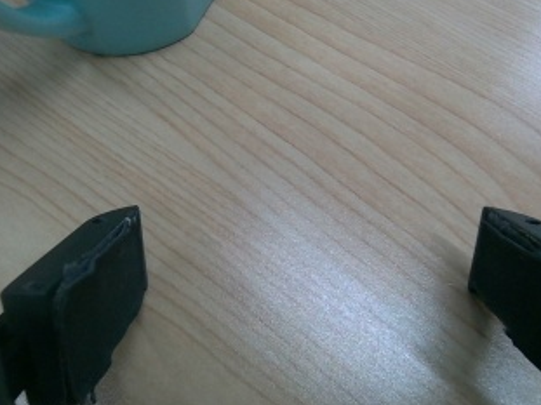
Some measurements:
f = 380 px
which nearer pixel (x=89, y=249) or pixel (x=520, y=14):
pixel (x=89, y=249)
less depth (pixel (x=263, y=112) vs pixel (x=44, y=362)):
pixel (x=44, y=362)
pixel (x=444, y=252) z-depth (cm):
10.4
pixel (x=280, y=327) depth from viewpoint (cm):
9.5
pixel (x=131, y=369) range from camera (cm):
9.0
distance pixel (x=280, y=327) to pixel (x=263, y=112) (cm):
7.1
